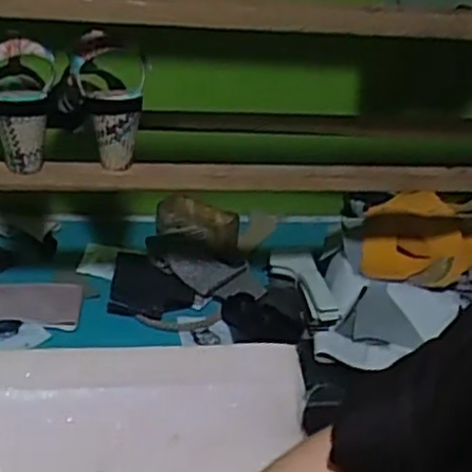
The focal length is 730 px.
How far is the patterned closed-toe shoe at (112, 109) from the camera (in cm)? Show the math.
Opposite edges: (118, 37), (103, 168)
Physical size parallel to the image plane ≈ 14.5 cm
Size in the image = sqrt((118 - 103)^2 + (168 - 37)^2) = 132 px
Depth = focal length * physical size / size in the image = 730 * 14.5 / 132 = 80.2 cm
